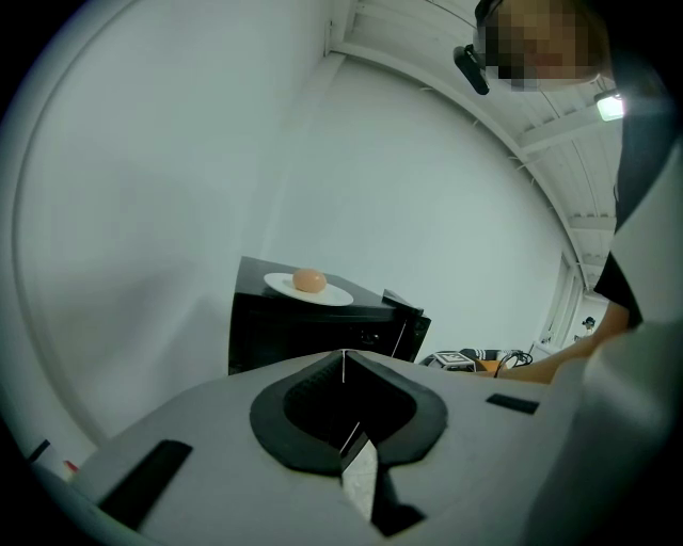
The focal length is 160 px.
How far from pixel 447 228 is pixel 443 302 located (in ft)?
1.808

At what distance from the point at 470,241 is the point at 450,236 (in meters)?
0.216

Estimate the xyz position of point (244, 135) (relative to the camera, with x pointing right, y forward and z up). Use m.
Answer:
(-0.454, 0.550, 0.636)

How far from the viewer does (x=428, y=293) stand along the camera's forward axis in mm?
1072

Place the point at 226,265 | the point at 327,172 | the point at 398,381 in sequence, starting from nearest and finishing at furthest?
the point at 398,381, the point at 226,265, the point at 327,172

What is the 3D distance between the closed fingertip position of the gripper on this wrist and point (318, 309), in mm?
143

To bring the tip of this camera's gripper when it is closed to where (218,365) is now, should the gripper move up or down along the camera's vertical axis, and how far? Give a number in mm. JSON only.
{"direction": "down", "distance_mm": 474}

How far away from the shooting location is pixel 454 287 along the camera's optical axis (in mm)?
1097

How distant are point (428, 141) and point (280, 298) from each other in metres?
1.426

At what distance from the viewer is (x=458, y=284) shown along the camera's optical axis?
3.607 ft

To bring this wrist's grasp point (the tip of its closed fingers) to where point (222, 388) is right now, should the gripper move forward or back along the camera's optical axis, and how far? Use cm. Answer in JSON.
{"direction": "back", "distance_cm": 5.6}

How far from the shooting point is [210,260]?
60.7 cm

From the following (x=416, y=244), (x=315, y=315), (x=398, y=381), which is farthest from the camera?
(x=416, y=244)

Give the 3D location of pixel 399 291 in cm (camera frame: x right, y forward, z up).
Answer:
(38.4, 103.8, -13.4)

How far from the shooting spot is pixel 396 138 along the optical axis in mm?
888

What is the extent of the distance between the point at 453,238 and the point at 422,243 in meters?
0.286

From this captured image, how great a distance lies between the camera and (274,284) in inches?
9.07

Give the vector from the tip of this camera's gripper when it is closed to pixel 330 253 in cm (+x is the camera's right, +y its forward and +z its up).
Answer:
(-7.8, 83.0, 16.3)

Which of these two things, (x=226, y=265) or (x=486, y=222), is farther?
(x=486, y=222)

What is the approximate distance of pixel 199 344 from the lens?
567 mm

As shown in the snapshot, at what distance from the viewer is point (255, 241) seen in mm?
833

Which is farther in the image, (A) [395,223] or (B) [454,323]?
(B) [454,323]

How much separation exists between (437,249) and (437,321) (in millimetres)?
559

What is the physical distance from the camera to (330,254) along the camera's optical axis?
941mm

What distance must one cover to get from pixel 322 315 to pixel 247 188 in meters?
0.845

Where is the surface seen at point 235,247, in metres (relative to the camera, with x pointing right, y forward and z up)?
(-0.580, 0.778, 0.130)

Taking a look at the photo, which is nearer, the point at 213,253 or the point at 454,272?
the point at 213,253
